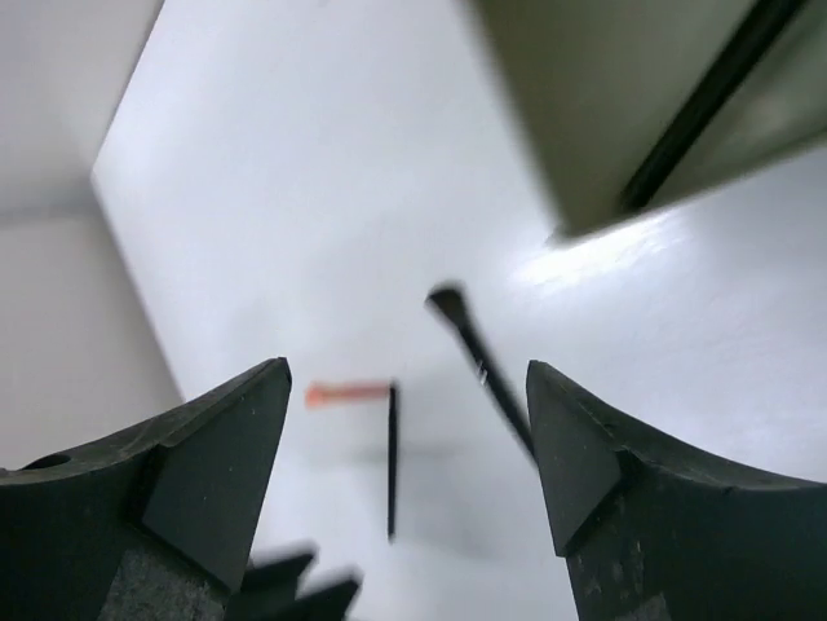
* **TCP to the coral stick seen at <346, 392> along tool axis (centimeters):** 16
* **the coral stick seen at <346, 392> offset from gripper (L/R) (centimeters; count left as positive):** +7
